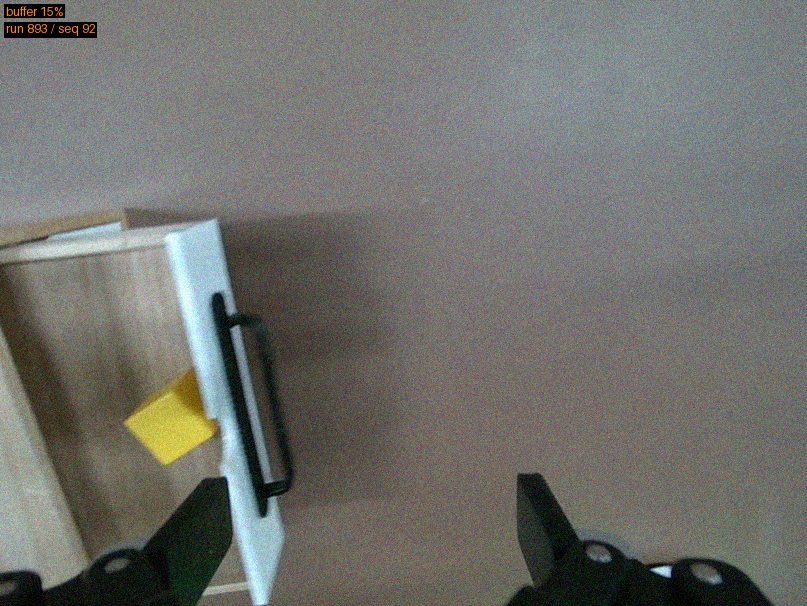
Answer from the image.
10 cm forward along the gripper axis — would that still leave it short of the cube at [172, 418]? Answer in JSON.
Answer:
{"result": true}
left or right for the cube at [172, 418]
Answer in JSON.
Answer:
{"result": "left"}
